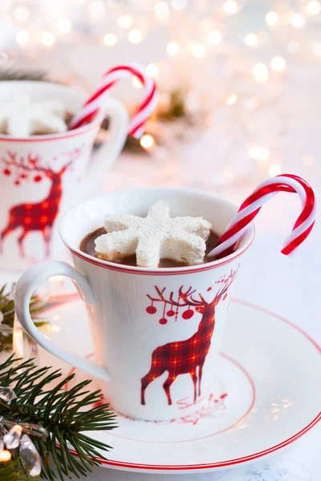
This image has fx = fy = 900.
Quick one: depth of the white ceramic mug at pixel (145,309) (cm)? Just the number. -> 40.3
Estimate how far from the lens the red and white striped candy cane at pixel (257,205) is. I need it in cm. Just the number. -> 40.9
Quick one: depth of the snowflake shaped marshmallow at pixel (154,237) (cm)? Just the number. -> 41.1
Would point (172,260) be more than 82 cm from the camera in this shot? Write 1 for yes and 0 for no. -> 0
I want to know how far point (95,314) is from the camera. I need it in cm. Just the number. -> 42.2
What is the distance between the camera and point (80,235) (cm)? Just the number. -> 43.7
Estimate how far from the lens point (73,330) is. I need it in cm. Just the number. -> 48.2
how far is it the red and white striped candy cane at pixel (257,205) to the white ceramic mug at pixel (145,309)
I need it in cm. Just the number. -> 6.9
